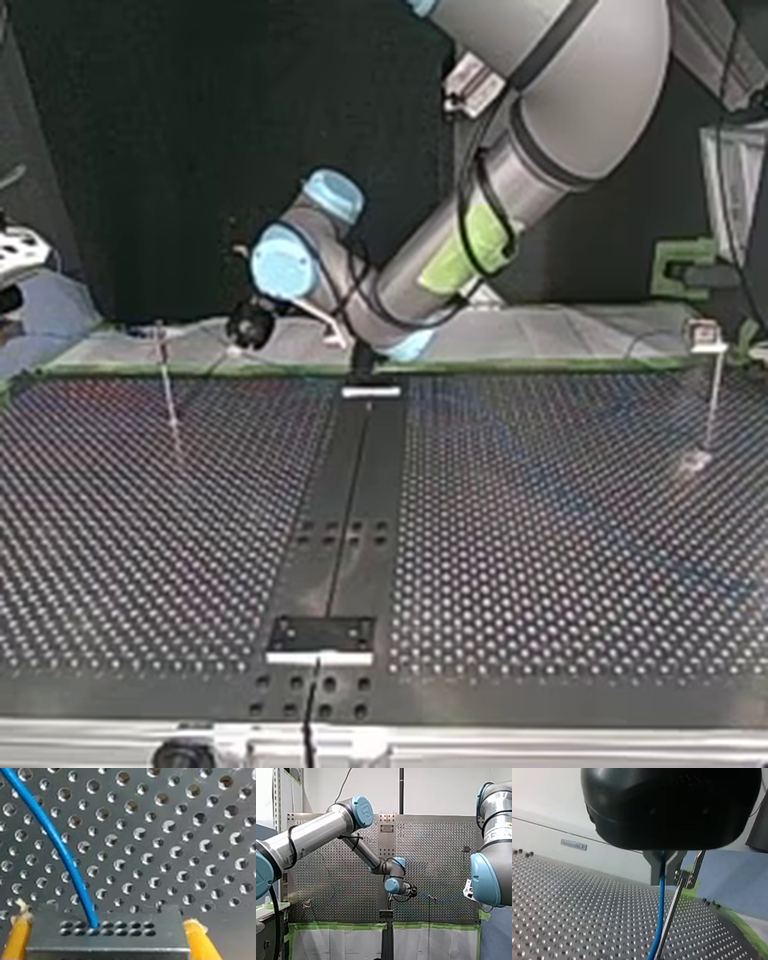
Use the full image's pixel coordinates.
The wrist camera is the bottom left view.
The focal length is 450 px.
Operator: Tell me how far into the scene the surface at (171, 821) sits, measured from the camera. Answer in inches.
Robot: 11.8 inches.
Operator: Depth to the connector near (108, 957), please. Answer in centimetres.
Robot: 11.2 centimetres.
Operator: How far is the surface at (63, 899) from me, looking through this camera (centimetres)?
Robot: 33.5 centimetres.
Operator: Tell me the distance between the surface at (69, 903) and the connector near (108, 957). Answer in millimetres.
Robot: 229 millimetres.
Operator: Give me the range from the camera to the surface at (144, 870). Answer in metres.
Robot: 0.319 metres.
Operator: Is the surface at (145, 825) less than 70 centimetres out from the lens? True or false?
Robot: True.
